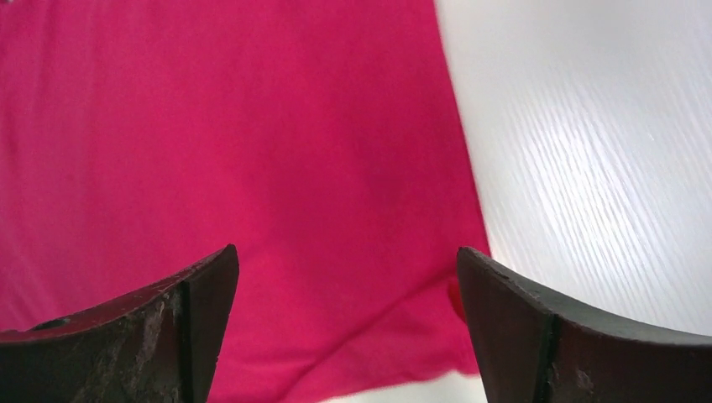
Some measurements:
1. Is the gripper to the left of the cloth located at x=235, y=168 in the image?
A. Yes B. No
B
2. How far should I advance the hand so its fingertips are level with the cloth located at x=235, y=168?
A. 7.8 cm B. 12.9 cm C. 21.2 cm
B
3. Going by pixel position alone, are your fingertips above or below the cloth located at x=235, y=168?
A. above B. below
B
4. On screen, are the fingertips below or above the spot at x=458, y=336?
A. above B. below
A
